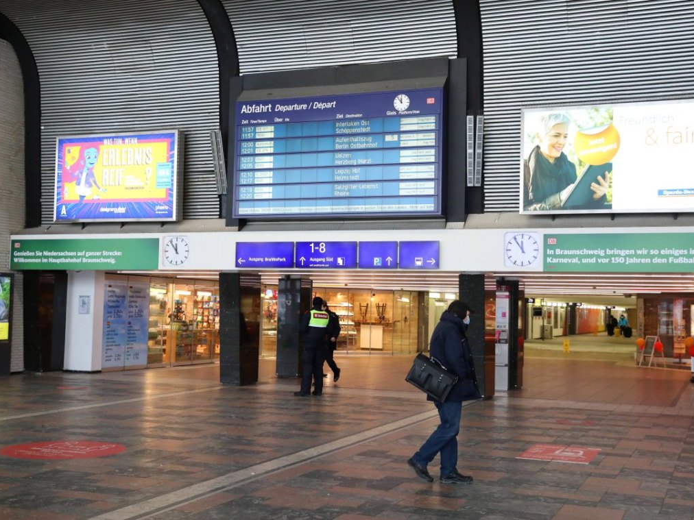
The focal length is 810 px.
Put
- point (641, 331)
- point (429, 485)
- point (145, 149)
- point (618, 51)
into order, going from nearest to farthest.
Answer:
point (429, 485), point (618, 51), point (145, 149), point (641, 331)

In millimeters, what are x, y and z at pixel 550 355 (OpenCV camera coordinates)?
(7361, 3451, 29453)

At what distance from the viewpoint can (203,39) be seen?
15.6 meters

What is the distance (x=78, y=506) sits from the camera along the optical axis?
6136 mm

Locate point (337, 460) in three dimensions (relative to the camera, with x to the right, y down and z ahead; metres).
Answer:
(-0.10, 2.04, 8.27)

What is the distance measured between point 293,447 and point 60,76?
11.4m

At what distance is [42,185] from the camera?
1750 cm

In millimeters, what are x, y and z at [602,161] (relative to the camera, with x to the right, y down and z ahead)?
(4175, -1614, 13299)

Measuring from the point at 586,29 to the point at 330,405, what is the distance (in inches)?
293

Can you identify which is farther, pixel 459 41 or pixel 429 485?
pixel 459 41

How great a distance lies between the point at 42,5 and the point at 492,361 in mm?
10853

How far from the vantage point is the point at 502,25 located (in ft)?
45.6

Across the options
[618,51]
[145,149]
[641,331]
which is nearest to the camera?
[618,51]

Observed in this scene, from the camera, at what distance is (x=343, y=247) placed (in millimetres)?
14500

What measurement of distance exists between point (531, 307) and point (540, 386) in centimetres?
2518

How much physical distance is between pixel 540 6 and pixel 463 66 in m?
1.62

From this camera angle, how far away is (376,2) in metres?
14.1

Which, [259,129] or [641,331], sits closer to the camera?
[259,129]

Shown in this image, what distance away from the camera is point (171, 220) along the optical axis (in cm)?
1587

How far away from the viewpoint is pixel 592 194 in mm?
13353

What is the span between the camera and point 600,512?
6286 mm

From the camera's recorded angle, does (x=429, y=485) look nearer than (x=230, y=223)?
Yes

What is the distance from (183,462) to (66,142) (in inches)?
418
